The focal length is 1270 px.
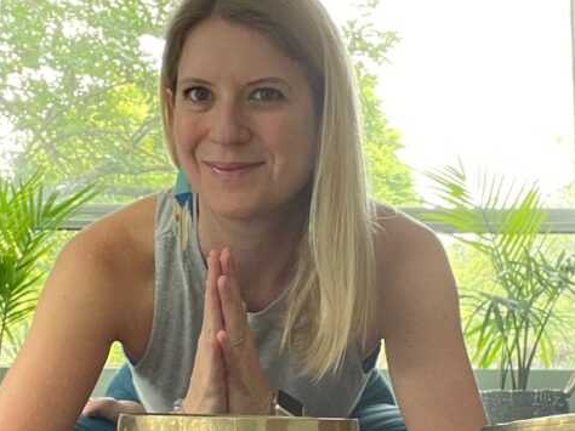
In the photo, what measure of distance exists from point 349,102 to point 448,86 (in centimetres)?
299

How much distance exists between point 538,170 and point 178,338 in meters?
3.09

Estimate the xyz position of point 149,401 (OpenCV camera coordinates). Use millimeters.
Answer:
(-190, 256, 1732)

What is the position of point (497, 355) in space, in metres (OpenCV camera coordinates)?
(0.67, 0.44, 4.04)

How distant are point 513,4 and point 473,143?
56 cm

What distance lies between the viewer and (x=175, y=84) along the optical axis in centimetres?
176

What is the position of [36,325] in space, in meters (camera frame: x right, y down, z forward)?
(-0.30, 0.13, 1.52)

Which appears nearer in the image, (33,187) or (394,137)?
(33,187)

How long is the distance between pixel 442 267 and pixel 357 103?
0.24m

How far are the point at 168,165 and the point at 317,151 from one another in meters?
2.92

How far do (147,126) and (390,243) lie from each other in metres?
2.94

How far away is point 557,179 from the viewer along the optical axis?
4523mm

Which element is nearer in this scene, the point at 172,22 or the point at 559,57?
the point at 172,22

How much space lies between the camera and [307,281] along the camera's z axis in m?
1.59

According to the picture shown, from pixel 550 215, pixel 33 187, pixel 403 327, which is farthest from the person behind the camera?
pixel 550 215

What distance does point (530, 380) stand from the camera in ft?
13.8

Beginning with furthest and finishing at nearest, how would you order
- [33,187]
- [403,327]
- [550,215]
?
1. [550,215]
2. [33,187]
3. [403,327]

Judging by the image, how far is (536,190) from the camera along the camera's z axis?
3998 millimetres

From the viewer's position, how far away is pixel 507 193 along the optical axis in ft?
13.9

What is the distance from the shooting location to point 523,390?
12.2 feet

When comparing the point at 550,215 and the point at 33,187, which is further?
the point at 550,215

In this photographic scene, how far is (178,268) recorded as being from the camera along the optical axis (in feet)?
5.32

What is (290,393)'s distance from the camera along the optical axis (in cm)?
158
